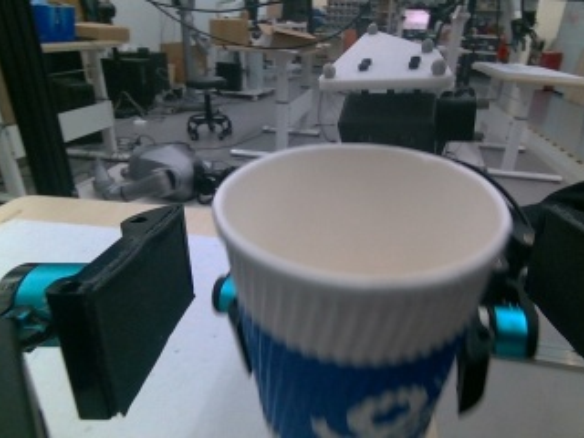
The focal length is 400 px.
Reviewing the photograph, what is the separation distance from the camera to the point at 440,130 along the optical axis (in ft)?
0.541

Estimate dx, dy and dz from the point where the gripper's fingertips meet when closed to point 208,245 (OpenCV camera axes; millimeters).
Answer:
(-118, 25, 379)

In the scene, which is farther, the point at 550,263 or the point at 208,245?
the point at 208,245

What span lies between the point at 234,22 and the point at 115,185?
4.115 ft

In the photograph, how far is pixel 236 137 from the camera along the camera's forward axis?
3.114 metres

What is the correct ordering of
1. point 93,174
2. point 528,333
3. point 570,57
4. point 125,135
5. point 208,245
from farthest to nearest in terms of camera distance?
point 570,57 > point 125,135 > point 93,174 > point 208,245 > point 528,333

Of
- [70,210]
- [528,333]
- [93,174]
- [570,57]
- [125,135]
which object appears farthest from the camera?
[570,57]

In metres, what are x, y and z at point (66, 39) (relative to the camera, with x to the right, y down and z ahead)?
(-1.114, -0.894, 2.047)

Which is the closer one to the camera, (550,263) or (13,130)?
(550,263)

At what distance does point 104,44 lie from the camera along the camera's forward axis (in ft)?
6.987

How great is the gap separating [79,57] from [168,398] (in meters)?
3.117

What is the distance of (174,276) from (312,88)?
326.5 centimetres

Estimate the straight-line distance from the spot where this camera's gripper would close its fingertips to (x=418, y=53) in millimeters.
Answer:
102

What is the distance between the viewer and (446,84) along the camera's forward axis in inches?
5.72

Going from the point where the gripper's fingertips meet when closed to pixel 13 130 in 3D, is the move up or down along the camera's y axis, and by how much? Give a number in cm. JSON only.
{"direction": "up", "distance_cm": 40.0}

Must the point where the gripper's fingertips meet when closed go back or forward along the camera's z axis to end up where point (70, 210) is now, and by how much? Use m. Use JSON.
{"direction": "forward", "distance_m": 0.468}

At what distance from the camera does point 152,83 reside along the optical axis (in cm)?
353.8

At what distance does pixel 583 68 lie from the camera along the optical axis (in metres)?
3.694

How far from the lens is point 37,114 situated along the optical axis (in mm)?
1174

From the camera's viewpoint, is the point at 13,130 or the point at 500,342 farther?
the point at 13,130

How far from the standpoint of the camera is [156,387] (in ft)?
0.996

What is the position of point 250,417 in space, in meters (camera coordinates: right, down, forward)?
(-0.028, 0.139, 0.281)

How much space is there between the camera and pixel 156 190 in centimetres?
187.7

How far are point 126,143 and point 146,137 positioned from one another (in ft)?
0.546

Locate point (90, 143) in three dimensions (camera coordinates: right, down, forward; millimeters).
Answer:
(-1291, -488, 2648)

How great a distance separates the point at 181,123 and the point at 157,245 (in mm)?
3490

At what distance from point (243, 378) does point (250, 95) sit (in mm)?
4110
